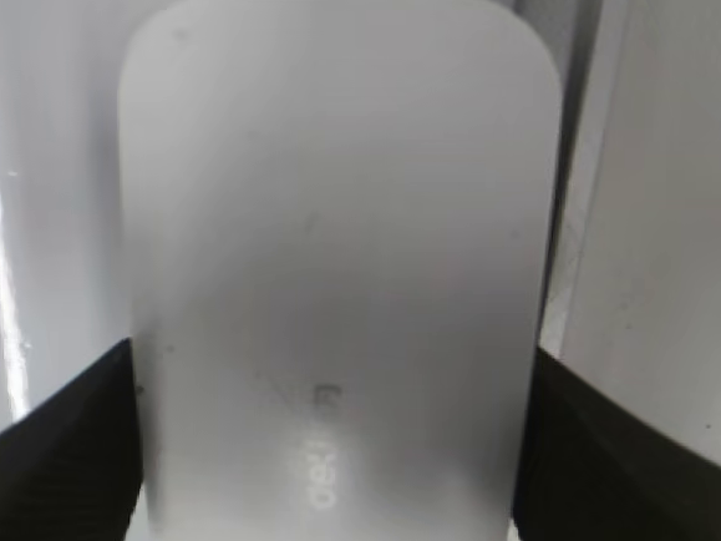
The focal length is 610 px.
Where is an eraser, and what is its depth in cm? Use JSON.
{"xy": [343, 257], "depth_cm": 9.3}
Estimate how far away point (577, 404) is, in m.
0.090
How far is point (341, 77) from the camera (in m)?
0.086
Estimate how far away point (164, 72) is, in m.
0.088
